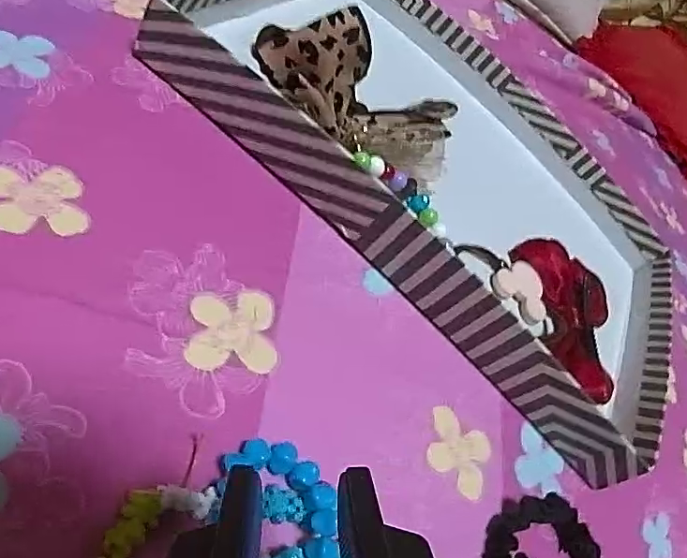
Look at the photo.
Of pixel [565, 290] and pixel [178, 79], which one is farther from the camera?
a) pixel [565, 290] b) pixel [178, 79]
a
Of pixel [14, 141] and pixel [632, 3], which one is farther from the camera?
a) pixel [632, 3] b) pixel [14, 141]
a
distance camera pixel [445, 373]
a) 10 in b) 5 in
a
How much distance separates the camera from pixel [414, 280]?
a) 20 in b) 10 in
b
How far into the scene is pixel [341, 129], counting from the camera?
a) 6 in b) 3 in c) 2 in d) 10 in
d
